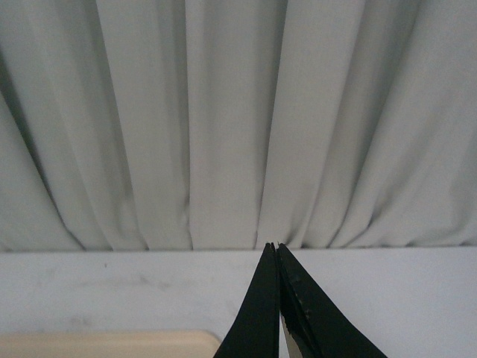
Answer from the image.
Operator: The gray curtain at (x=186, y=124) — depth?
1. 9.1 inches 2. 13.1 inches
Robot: 2
